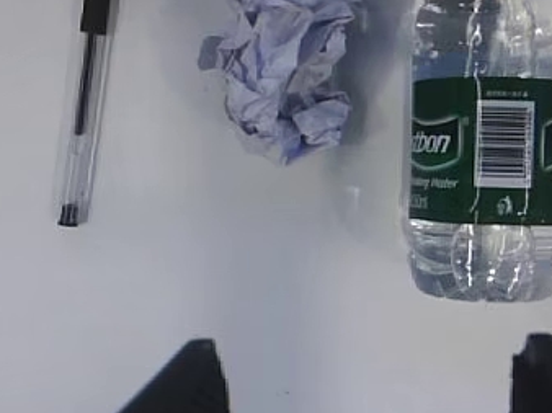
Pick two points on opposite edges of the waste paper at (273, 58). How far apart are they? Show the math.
True size ≈ 5.6 cm
Edges: (200, 50), (336, 66)
Apparent size = √((336 − 200)² + (66 − 50)²) = 137 px
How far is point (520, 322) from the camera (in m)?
0.350
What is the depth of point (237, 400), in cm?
35.5
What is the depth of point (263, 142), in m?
0.303
